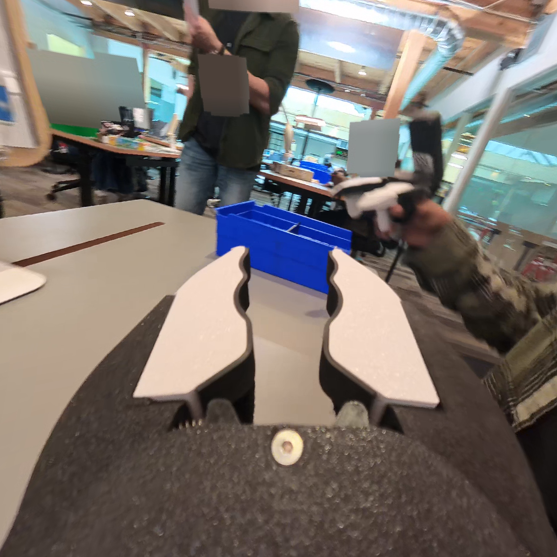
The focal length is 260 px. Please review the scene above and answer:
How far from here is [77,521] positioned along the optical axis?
0.04m

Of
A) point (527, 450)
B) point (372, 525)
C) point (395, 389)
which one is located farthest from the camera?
point (527, 450)

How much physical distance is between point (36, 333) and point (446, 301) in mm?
557

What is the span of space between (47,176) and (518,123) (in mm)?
6100

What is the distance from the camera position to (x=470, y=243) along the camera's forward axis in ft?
1.26

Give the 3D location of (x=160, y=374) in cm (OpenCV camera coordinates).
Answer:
(-3.0, 2.4, 6.8)

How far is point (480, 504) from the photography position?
0.141 ft

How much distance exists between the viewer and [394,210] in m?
0.36

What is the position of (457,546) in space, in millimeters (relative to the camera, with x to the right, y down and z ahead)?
(27, 40, 39)

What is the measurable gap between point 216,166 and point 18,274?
38.47 inches

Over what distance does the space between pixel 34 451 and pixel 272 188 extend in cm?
197.2

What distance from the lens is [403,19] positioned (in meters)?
2.73

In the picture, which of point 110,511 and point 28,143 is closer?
point 110,511

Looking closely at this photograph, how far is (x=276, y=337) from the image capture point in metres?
0.37

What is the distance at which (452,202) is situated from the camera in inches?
140.81

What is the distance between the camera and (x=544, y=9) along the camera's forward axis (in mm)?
2458

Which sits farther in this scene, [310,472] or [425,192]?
[425,192]

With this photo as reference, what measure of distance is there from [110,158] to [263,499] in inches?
121.75

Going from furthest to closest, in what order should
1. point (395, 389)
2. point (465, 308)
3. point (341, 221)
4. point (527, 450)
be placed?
1. point (341, 221)
2. point (465, 308)
3. point (527, 450)
4. point (395, 389)

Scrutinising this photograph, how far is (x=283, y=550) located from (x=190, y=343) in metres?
0.05

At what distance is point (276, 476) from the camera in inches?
1.85

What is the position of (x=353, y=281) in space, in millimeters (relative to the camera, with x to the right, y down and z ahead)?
(30, 1, 100)

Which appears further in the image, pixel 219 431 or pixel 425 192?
pixel 425 192
